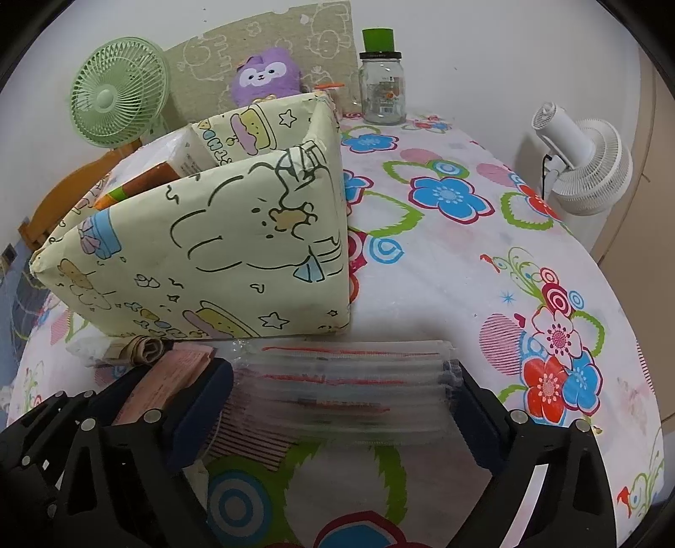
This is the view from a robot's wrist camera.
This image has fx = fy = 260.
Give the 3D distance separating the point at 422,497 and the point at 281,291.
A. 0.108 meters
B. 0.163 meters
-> A
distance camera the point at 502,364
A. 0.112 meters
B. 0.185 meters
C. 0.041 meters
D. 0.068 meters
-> A
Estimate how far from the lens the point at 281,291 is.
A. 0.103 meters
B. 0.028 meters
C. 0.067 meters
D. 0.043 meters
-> A
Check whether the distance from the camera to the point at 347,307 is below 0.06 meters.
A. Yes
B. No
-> B
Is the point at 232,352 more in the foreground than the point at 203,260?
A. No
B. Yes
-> A
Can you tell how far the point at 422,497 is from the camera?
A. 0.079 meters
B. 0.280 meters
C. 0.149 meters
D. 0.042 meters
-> A
